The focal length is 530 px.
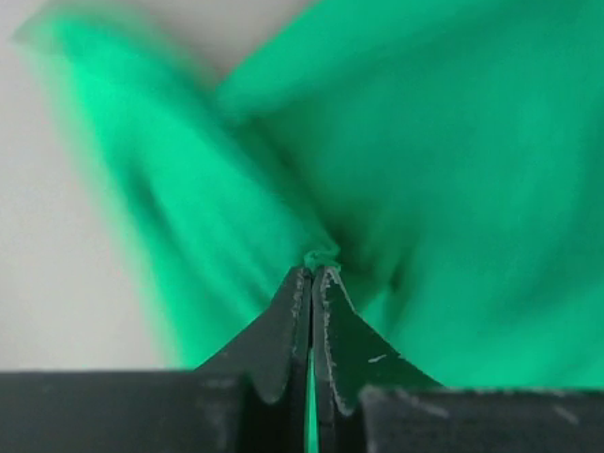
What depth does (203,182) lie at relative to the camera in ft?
0.591

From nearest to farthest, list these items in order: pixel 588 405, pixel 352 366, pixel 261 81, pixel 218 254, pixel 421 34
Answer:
pixel 588 405, pixel 352 366, pixel 421 34, pixel 261 81, pixel 218 254

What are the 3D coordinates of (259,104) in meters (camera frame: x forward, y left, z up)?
(0.170, 0.014, 0.039)

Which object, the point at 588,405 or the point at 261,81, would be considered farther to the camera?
the point at 261,81

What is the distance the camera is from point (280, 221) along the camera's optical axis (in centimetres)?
17.0

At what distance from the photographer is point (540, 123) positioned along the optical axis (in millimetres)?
139

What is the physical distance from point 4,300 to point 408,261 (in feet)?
0.766

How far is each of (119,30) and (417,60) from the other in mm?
109

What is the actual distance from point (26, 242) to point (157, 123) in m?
0.127

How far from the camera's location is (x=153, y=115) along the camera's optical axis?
0.593 feet

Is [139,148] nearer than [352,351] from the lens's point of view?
No

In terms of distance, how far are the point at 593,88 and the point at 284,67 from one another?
8.6cm

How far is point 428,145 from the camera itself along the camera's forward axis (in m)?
0.153

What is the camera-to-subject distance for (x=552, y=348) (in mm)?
160

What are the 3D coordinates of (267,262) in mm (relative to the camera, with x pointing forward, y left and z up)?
(176, 11, -12)

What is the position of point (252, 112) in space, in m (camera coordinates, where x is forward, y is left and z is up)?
(0.172, 0.016, 0.037)

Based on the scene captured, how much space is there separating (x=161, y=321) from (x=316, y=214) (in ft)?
0.330

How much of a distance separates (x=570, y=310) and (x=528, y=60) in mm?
72

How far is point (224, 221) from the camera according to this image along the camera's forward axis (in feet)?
0.592

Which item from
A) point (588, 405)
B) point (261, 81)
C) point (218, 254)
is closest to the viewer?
point (588, 405)

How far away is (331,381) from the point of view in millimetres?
74

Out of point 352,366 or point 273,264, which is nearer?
point 352,366

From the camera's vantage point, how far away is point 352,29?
0.149 meters
